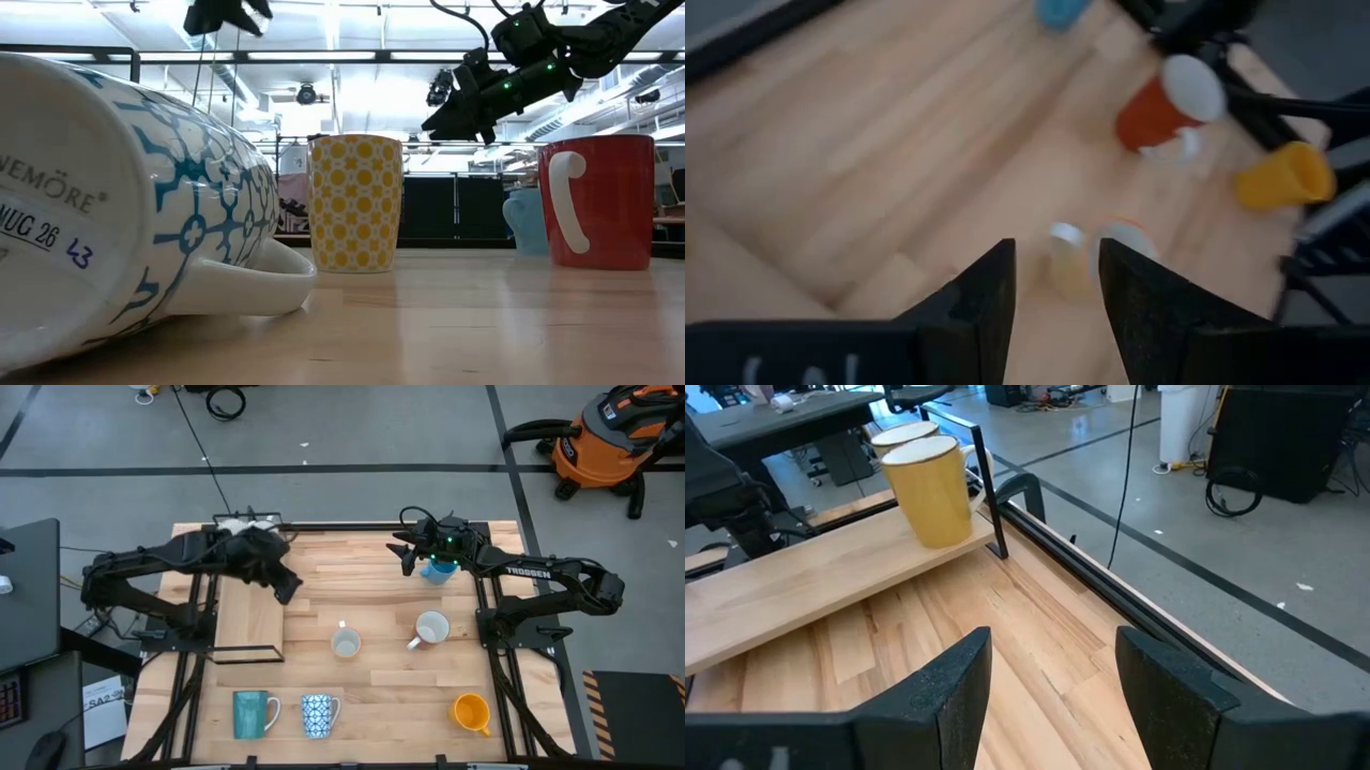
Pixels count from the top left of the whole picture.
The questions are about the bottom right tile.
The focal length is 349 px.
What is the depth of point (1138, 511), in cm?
210.5
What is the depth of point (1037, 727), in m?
0.294
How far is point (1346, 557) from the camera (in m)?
1.551
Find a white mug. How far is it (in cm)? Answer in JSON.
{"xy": [904, 435], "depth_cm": 45.3}
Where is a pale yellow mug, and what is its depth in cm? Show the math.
Position in the image: (930, 493)
Opposite edges: (920, 438), (964, 538)
Span in pixels = sqrt((964 - 920)^2 + (538 - 438)^2) = 109 px
True span: about 13.3 cm
Distance from the camera = focal length * true span / span in pixels = 349 * 13.3 / 109 = 42.6 cm
